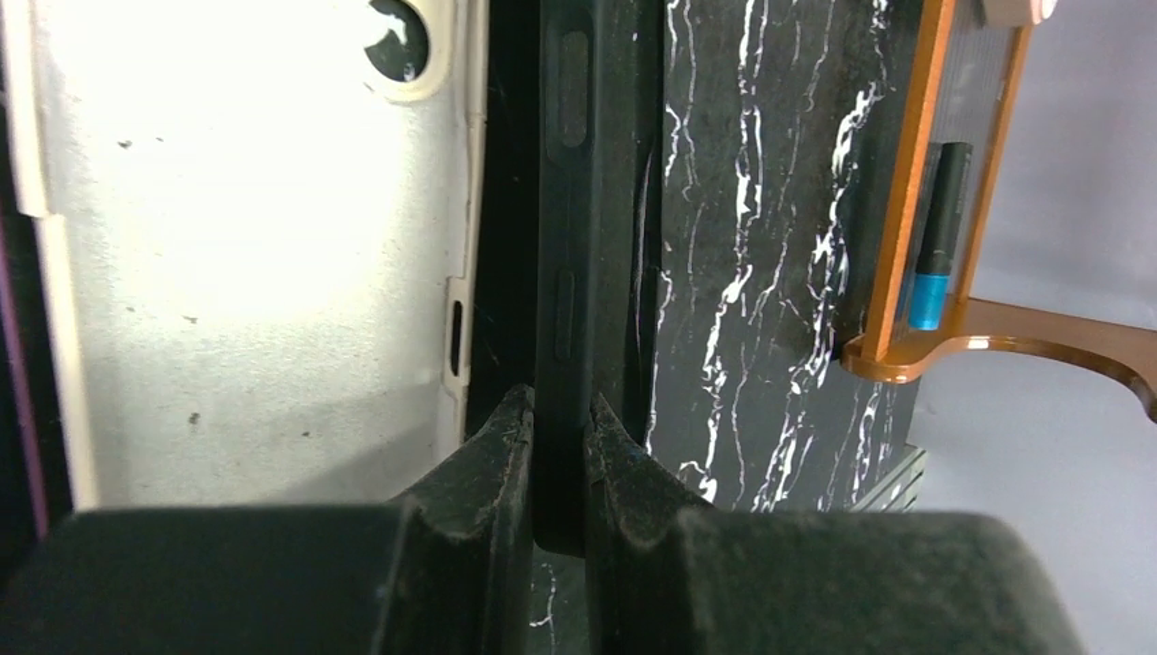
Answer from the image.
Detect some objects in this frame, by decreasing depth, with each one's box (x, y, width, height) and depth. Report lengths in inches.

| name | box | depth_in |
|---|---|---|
| orange plastic rack | [842, 0, 315, 423] | 13.0 |
| blue and black marker | [909, 142, 64, 188] | 12.9 |
| white phone case | [0, 0, 487, 509] | 4.4 |

